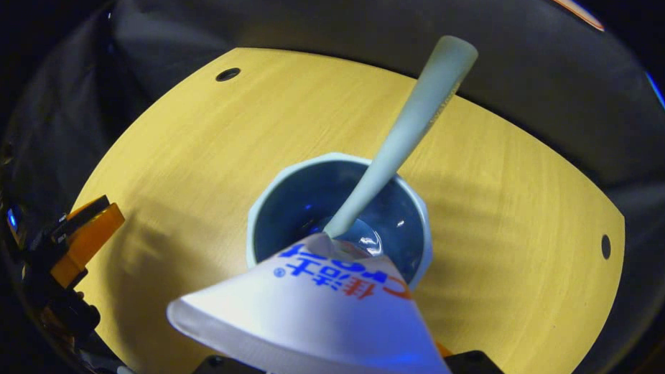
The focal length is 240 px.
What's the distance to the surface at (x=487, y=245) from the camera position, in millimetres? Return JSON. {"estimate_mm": 219}
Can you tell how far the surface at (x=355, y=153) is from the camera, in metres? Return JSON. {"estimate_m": 0.287}
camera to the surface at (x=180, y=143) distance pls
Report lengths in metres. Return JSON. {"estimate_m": 0.319}
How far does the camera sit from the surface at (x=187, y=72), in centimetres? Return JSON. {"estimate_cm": 52.3}
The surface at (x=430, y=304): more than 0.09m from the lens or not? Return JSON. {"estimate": true}
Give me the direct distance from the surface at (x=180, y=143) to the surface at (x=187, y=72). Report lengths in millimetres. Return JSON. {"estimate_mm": 430}
